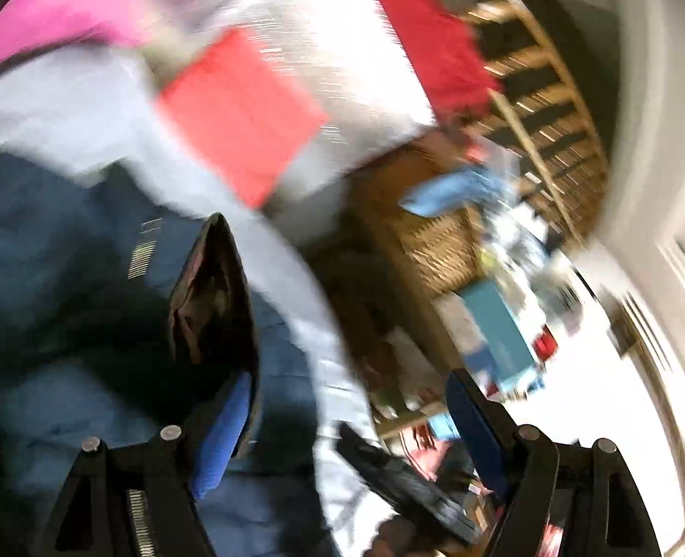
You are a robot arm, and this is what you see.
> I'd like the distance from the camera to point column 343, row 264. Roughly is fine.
125 cm
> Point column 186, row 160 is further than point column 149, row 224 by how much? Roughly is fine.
22 cm
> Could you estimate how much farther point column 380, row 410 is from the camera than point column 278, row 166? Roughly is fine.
11 cm
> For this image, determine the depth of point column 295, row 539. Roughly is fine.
22 cm
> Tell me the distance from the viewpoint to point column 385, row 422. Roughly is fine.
76 cm
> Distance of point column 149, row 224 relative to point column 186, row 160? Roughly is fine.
30 cm
